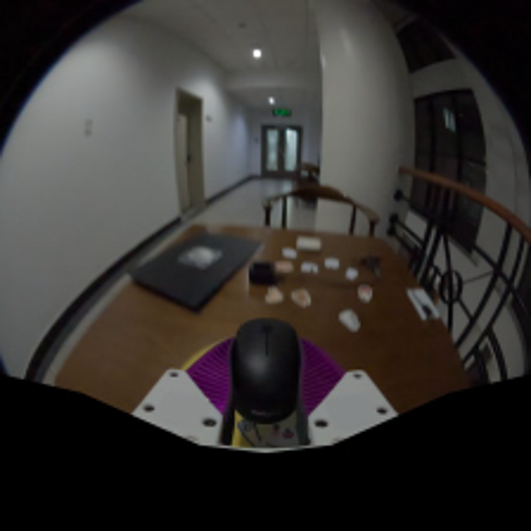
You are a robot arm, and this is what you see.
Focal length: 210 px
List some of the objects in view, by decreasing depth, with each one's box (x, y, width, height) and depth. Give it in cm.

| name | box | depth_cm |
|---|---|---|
| wooden chair | [263, 185, 116, 52] | 128.5 |
| small white object | [296, 237, 26, 14] | 57.0 |
| small white object | [282, 247, 14, 11] | 55.6 |
| small white object | [325, 258, 14, 12] | 50.3 |
| small beige object | [275, 261, 19, 12] | 48.8 |
| small white object | [346, 268, 12, 12] | 46.7 |
| black laptop | [130, 232, 131, 79] | 43.1 |
| small black box | [249, 263, 28, 21] | 41.2 |
| small white object | [358, 284, 14, 19] | 40.3 |
| small beige object | [266, 287, 18, 16] | 39.7 |
| small beige object | [292, 289, 19, 19] | 39.2 |
| small white object | [408, 289, 33, 31] | 37.9 |
| small white object | [339, 308, 21, 24] | 33.9 |
| purple round mat | [187, 339, 157, 76] | 9.8 |
| small white object | [133, 370, 90, 76] | 6.8 |
| small white object | [308, 370, 88, 76] | 6.8 |

